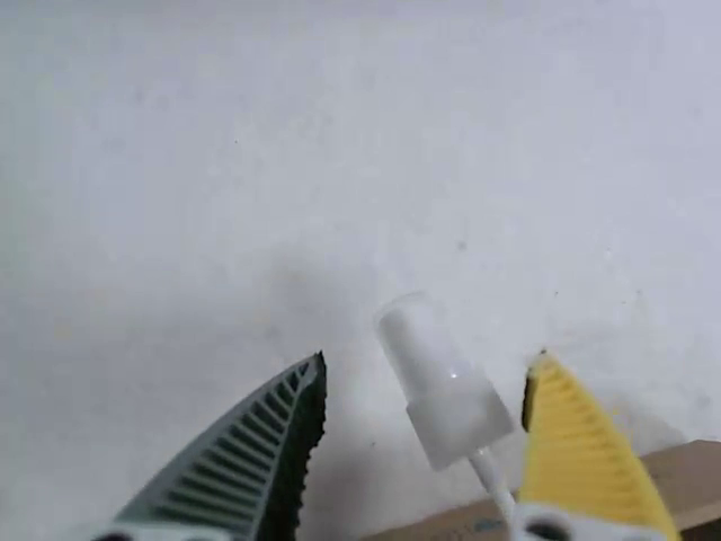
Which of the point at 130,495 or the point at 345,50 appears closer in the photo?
the point at 130,495

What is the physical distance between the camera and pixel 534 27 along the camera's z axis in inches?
7.87

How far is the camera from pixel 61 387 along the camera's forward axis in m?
0.155

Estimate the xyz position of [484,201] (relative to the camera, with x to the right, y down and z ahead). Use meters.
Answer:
(0.045, -0.025, 0.183)

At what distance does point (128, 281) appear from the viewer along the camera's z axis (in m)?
0.163

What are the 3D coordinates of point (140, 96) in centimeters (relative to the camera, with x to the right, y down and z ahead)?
(-7.6, -6.0, 17.5)

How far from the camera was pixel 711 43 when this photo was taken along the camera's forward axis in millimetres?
210

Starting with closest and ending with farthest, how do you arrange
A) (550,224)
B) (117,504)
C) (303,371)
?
(303,371), (117,504), (550,224)

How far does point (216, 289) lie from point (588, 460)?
119 millimetres

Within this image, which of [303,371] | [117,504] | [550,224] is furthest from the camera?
[550,224]

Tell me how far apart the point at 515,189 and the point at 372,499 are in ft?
0.383

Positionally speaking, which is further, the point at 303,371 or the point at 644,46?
the point at 644,46

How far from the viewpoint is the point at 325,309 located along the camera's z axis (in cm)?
16.8

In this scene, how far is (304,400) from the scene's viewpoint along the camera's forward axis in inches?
4.35

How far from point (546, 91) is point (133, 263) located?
6.37 inches

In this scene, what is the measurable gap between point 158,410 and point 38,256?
0.062 m

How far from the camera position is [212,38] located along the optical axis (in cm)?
18.2

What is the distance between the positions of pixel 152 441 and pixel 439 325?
3.81 inches

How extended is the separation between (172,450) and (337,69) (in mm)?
141

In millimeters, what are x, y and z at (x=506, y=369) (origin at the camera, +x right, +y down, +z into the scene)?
(49, 33, 172)

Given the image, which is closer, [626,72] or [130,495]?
[130,495]

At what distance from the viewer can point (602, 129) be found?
195 millimetres

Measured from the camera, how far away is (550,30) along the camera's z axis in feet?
0.658
